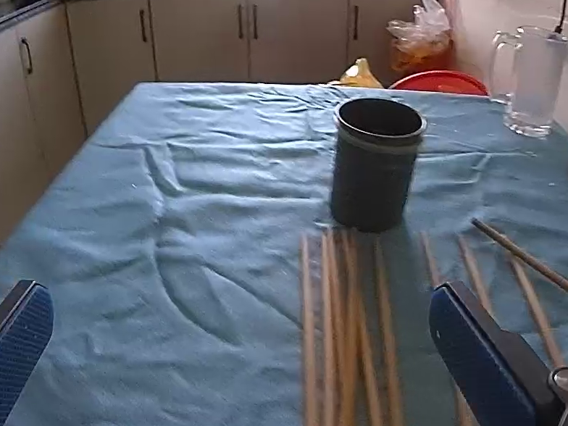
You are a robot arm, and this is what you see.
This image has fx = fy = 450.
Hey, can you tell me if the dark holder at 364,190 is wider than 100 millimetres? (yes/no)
No

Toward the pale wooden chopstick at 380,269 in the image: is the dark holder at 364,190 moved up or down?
Down

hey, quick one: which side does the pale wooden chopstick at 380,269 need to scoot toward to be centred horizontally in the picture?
Left

